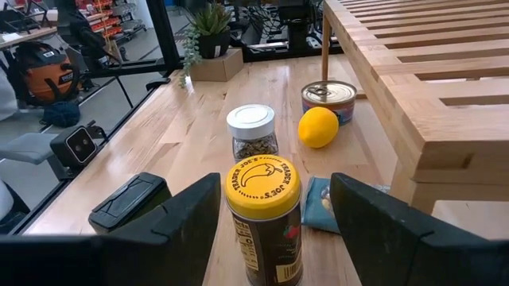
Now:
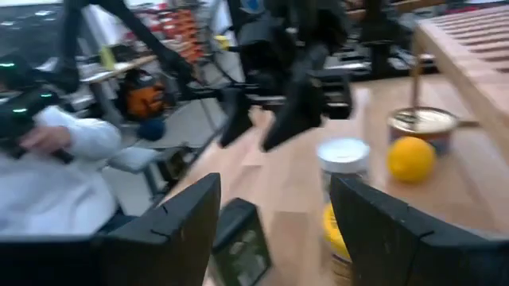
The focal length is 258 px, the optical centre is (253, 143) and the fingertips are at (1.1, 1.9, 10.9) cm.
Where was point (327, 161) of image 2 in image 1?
[237, 129]
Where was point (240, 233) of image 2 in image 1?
[145, 209]
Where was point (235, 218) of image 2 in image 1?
[139, 194]
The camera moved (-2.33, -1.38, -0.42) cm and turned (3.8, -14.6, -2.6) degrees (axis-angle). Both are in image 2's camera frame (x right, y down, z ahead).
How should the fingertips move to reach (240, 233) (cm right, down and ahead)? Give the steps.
In image 1: (145, 209)
Lens distortion: small
Without the rotation = (145, 209) rotated by (-3.8, 14.6, 2.6) degrees = (212, 219)
Parallax in x = 212 − 240 = -28 px
Pixels from centre = 212 − 253 = -41 px
Depth = (focal length × move right − pixels from centre × move ahead) ÷ parallax = (258 × (-2.33) − (-41) × (-0.42)) ÷ (-28) = (-601.14 − 17.22) ÷ (-28) = -618.36 ÷ (-28) = 22.1 cm
Right of the camera = (x − centre x) × depth ÷ focal length = (240 − 253) × 22.1 ÷ 258 = -1.1 cm
Down from the camera = (y − centre y) × depth ÷ focal length = (233 − 143) × 22.1 ÷ 258 = 7.7 cm
From the fingertips = (right, down, depth) − fingertips = (-1.1, 7.7, 22.1) − (1.1, 1.9, 10.9) = (-2.2, 5.8, 11.2) cm
Would the fingertips close on that exact spot? no
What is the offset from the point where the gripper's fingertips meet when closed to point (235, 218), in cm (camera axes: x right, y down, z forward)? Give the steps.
In image 1: (139, 194)
Lens distortion: small
Without the rotation = (139, 194) rotated by (-3.8, 14.6, 2.6) degrees = (208, 204)
Parallax in x = 208 − 235 = -27 px
Pixels from centre = 208 − 253 = -45 px
Depth = (focal length × move right − pixels from centre × move ahead) ÷ parallax = (258 × (-2.33) − (-45) × (-0.42)) ÷ (-27) = (-601.14 − 18.9) ÷ (-27) = -620.04 ÷ (-27) = 23.0 cm
Right of the camera = (x − centre x) × depth ÷ focal length = (235 − 253) × 23.0 ÷ 258 = -1.6 cm
Down from the camera = (y − centre y) × depth ÷ focal length = (218 − 143) × 23.0 ÷ 258 = 6.7 cm
From the fingertips = (right, down, depth) − fingertips = (-1.6, 6.7, 23.0) − (1.1, 1.9, 10.9) = (-2.7, 4.8, 12.1) cm
Would the fingertips close on that exact spot? no
